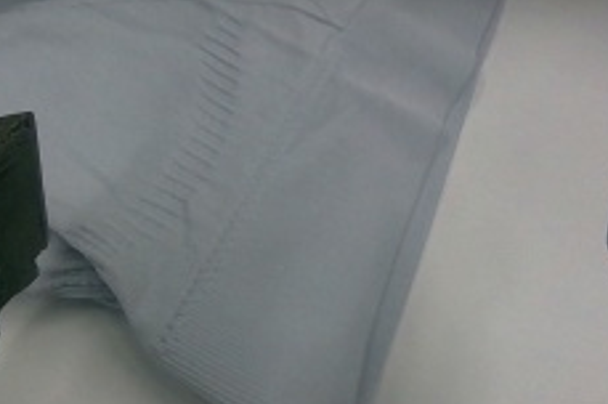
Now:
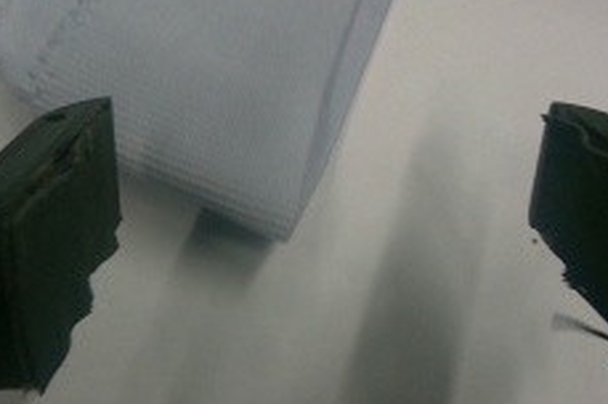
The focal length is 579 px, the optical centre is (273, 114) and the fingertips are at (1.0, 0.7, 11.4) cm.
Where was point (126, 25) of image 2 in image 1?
[226, 299]
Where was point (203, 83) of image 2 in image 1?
[278, 345]
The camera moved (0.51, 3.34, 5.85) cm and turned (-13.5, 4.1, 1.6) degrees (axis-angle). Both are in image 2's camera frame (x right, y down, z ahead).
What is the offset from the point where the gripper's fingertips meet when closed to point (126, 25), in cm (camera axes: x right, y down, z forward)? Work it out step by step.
Same point in image 1: (226, 299)
Lens distortion: small
Without the rotation = (226, 299) rotated by (13.5, -4.1, -1.6) degrees = (190, 159)
Disparity in y = 159 - 25 = 134 px
Pixels from centre = 159 - 114 = 45 px
Depth = (focal length × move down - pixels from centre × move ahead) / disparity = (579 × 3.34 - 45 × 5.85) / 134 = (1933.86 - 263.25) / 134 = 1670.61 / 134 = 12.5 cm
Right of the camera = (x - centre x) × depth / focal length = (126 - 273) × 12.5 / 579 = -3.2 cm
Down from the camera = (y - centre y) × depth / focal length = (25 - 114) × 12.5 / 579 = -1.9 cm
Offset = (right, down, depth) - fingertips = (-3.2, -1.9, 12.5) - (1.0, 0.7, 11.4) = (-4.2, -2.6, 1.1) cm
If I closed now, would that point be between the fingertips? no
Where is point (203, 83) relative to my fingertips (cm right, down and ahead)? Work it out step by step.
Same point in image 1: (278, 345)
Lens distortion: small
Without the rotation = (278, 345) rotated by (13.5, -4.1, -1.6) degrees = (242, 198)
Disparity in y = 198 - 83 = 115 px
Pixels from centre = 198 - 114 = 84 px
Depth = (focal length × move down - pixels from centre × move ahead) / disparity = (579 × 3.34 - 84 × 5.85) / 115 = (1933.86 - 491.4) / 115 = 1442.46 / 115 = 12.5 cm
Right of the camera = (x - centre x) × depth / focal length = (203 - 273) × 12.5 / 579 = -1.5 cm
Down from the camera = (y - centre y) × depth / focal length = (83 - 114) × 12.5 / 579 = -0.7 cm
Offset = (right, down, depth) - fingertips = (-1.5, -0.7, 12.5) - (1.0, 0.7, 11.4) = (-2.5, -1.4, 1.1) cm
If I closed now, would that point be between the fingertips? no
